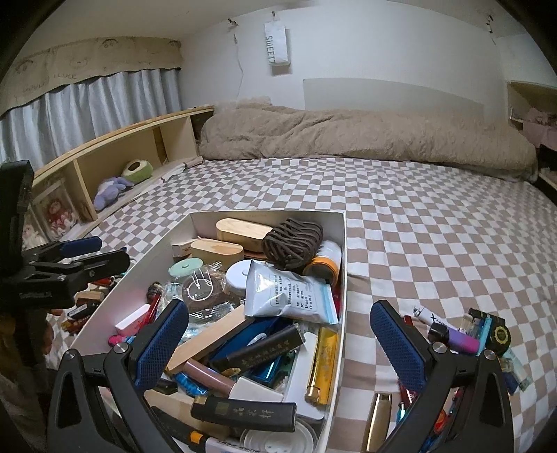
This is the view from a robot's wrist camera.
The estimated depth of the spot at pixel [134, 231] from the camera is 53.1cm.
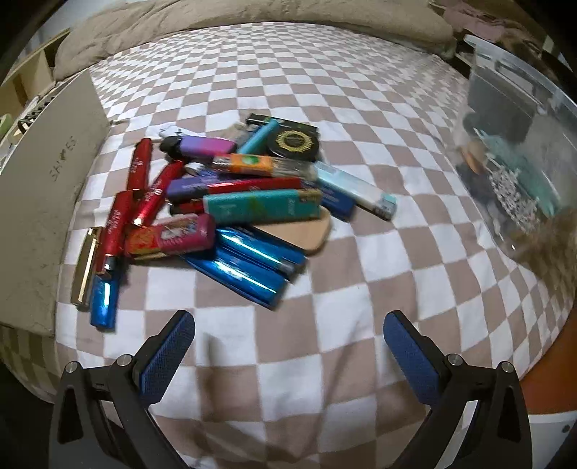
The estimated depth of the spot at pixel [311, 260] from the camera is 15.5cm.
